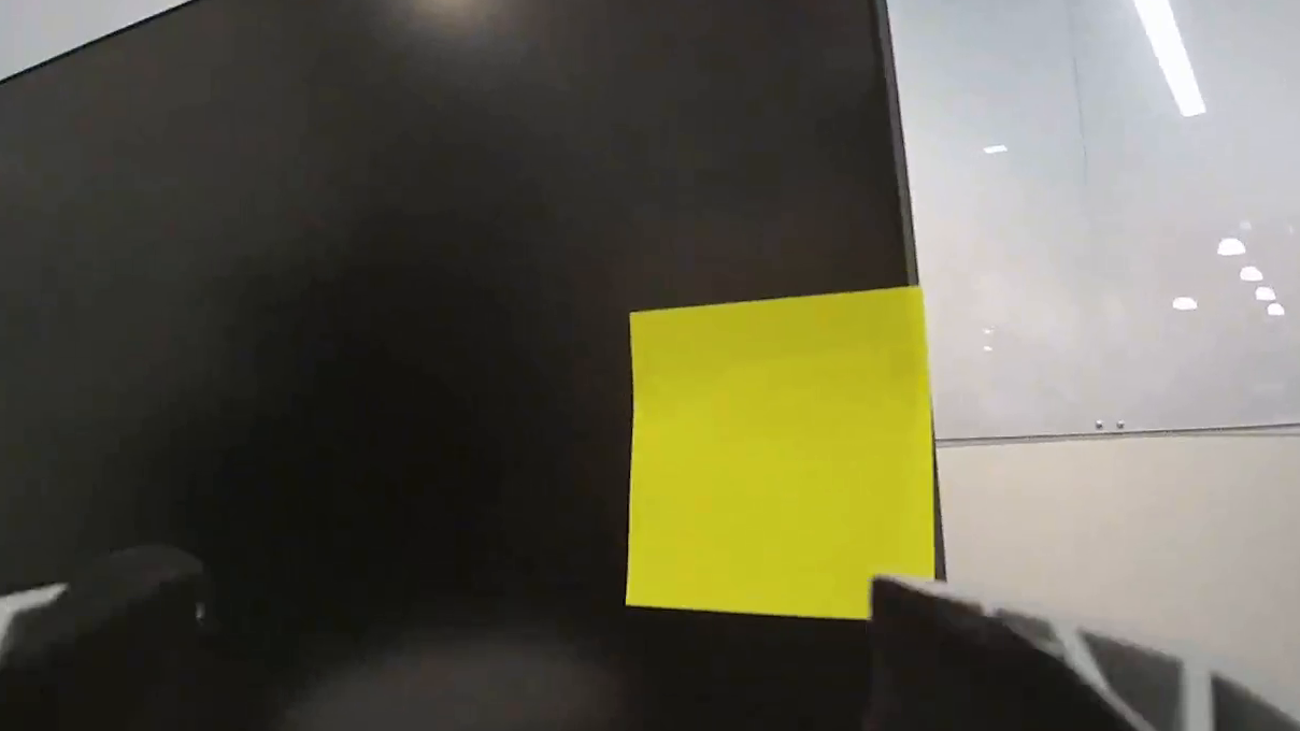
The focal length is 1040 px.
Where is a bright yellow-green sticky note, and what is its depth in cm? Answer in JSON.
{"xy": [783, 416], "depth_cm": 25.1}
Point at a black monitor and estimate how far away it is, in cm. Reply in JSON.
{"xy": [267, 283], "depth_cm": 35.0}
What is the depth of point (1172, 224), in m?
2.231
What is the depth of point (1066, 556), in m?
2.275
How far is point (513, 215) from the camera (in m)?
0.298
